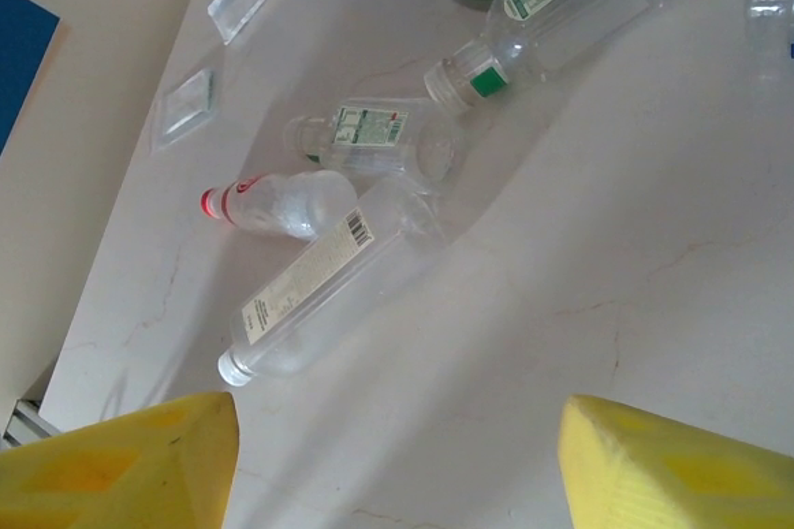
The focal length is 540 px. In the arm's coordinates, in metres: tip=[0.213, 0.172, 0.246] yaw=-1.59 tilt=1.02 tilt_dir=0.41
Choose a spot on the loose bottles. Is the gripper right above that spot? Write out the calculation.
Loose bottles: at (327, 290)
Spot straight below the gripper: (659, 453)
Gap right in the image ≈ -0.179 m
Gap up in the image ≈ 0.103 m
Image right, in the arm's axes = (cos(yaw), sin(yaw)) = (cos(-1.59), sin(-1.59)) = (-0.019, -1.000)
Image up, in the arm's axes = (-sin(yaw), cos(yaw)) = (1.000, -0.019)
Move = gap right · image right + gap up · image up = -0.179 · (-0.019, -1.000) + 0.103 · (1.000, -0.019) = (0.106, 0.177) m
Target = tip + move = (0.213, 0.172) + (0.106, 0.177) = (0.319, 0.349) m
Distance to move = √(0.106² + 0.177²) = 0.206 m
Lined up (within 0.02 m)? 0.206 ≥ 0.02, so no
